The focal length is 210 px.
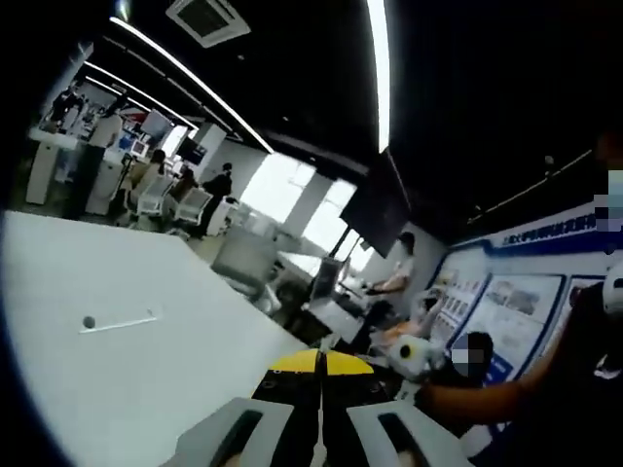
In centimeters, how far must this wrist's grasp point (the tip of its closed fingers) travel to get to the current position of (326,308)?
93.4

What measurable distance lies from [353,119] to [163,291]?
3176 millimetres

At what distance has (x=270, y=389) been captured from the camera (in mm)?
67

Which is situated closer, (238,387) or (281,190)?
(238,387)

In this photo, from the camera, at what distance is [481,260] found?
2.25 meters

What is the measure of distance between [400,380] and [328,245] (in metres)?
4.47

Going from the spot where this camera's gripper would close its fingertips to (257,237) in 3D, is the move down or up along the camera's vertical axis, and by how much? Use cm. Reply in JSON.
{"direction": "up", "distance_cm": 18.1}

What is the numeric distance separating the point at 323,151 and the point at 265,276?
11.069 ft

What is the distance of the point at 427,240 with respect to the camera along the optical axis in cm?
418.8

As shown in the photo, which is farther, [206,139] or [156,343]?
[206,139]

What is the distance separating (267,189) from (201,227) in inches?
94.37

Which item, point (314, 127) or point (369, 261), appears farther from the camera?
point (369, 261)

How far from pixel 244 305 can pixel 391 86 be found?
1.90 m

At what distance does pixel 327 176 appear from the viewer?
4.89 meters

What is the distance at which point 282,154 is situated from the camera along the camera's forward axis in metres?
5.12

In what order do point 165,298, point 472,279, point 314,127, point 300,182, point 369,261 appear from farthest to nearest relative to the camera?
point 300,182 → point 369,261 → point 314,127 → point 472,279 → point 165,298

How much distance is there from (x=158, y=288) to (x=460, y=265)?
12.290 ft

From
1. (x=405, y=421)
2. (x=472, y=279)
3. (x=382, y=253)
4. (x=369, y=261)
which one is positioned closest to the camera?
(x=405, y=421)

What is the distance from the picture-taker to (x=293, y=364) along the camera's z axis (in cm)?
9.1

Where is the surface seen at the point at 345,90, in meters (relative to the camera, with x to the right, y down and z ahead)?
(0.298, -2.144, 2.060)

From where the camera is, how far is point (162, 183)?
178.9 centimetres

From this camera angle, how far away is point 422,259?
4156 millimetres

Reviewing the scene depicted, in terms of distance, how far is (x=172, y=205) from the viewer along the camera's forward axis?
231.2 centimetres

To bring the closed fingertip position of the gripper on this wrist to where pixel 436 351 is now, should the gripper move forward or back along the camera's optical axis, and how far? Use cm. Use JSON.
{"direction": "forward", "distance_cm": 13.5}

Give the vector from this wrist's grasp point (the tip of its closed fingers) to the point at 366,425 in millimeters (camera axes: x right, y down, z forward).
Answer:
(16, 2, -79)

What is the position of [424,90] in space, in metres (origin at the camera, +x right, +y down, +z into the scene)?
(1.027, -1.639, 1.375)

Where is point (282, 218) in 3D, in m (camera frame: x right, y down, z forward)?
(-0.976, -0.889, 4.989)
